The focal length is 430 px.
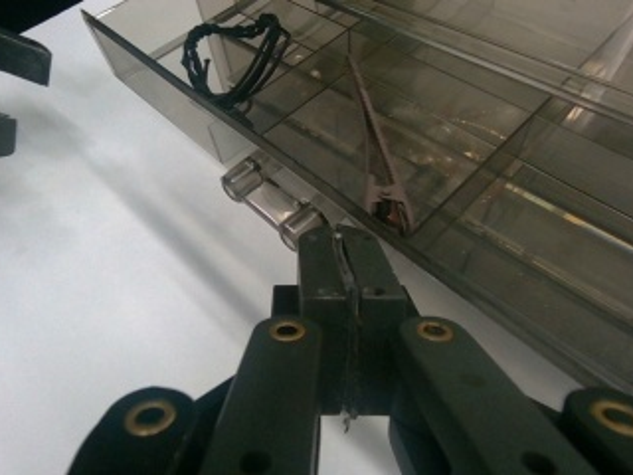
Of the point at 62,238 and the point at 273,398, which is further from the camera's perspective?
the point at 62,238

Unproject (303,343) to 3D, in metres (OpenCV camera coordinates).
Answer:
(-0.002, 0.017, 0.069)

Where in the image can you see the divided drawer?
(513, 228)

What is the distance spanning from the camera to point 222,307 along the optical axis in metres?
0.20

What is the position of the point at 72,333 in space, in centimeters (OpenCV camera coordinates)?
(-11.6, 4.6, 19.9)

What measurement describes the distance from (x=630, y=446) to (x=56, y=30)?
43.2 centimetres

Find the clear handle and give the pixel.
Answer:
[273, 206]

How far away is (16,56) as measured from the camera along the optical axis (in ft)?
0.79

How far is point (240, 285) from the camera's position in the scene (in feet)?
0.68

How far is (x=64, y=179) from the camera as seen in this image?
0.25 meters

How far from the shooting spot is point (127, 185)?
24.6 centimetres

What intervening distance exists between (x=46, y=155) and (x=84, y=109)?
1.67 inches

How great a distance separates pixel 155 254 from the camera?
21.9cm

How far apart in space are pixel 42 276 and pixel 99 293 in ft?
0.12

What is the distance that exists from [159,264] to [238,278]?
43mm

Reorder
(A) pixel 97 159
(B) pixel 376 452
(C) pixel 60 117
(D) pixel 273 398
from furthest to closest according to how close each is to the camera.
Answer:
(C) pixel 60 117
(A) pixel 97 159
(B) pixel 376 452
(D) pixel 273 398

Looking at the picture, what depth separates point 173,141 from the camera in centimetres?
26.1

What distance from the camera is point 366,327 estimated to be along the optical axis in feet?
0.25

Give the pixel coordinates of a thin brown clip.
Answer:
[380, 149]

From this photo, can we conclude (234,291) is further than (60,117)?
No
